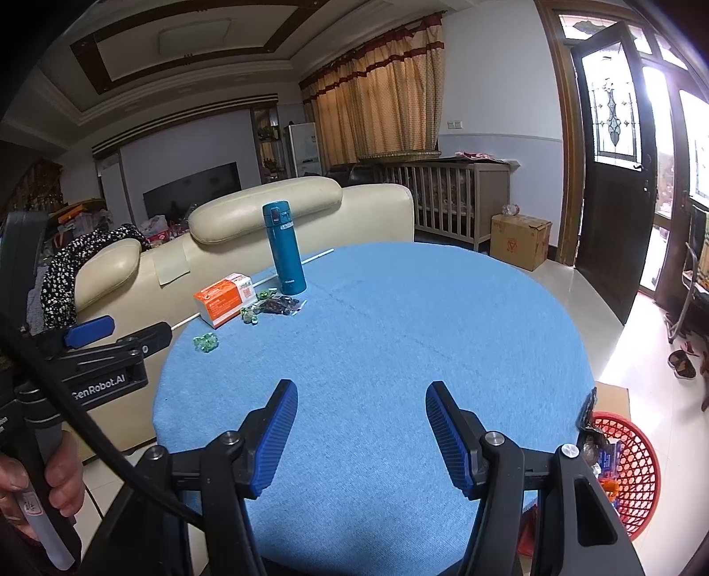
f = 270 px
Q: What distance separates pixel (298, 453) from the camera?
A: Maybe 288 mm.
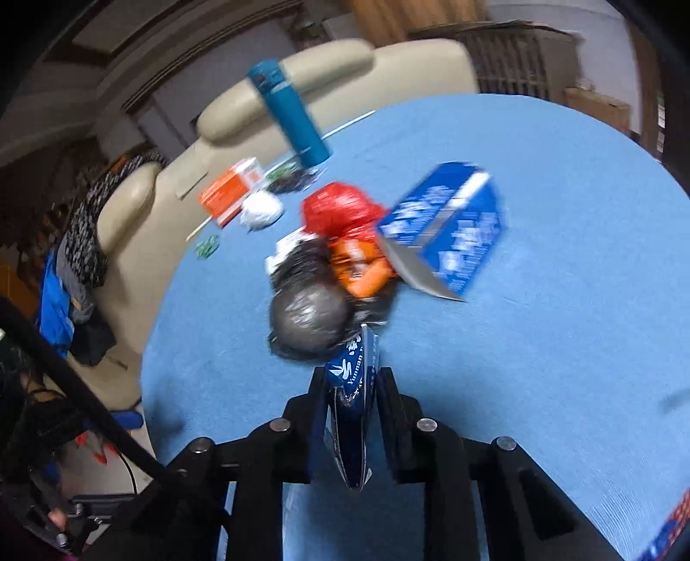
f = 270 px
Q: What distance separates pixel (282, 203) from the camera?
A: Maybe 374 mm.
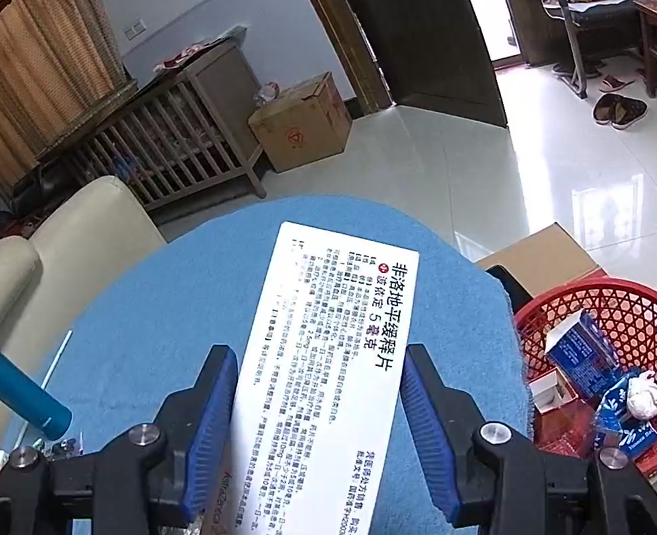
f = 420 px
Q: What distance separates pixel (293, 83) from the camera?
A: Maybe 2421 mm.
